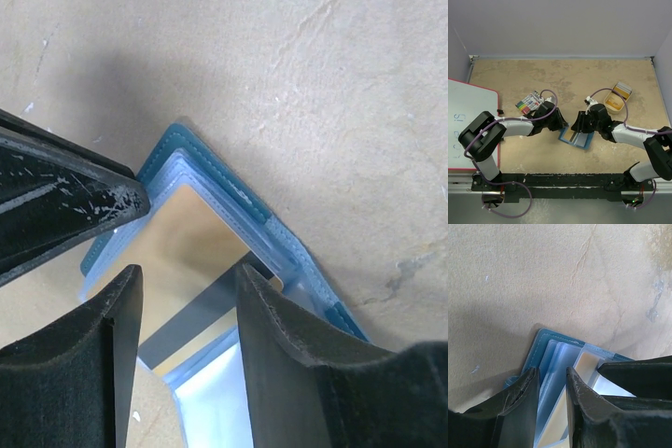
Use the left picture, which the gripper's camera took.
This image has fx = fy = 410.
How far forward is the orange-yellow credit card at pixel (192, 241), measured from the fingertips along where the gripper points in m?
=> 0.017 m
